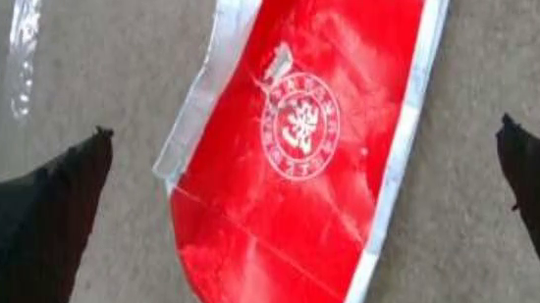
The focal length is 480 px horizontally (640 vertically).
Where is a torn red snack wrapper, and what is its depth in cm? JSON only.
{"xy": [284, 158], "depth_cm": 21.3}
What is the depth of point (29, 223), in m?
0.087
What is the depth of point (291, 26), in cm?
22.1
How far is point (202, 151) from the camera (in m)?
0.208
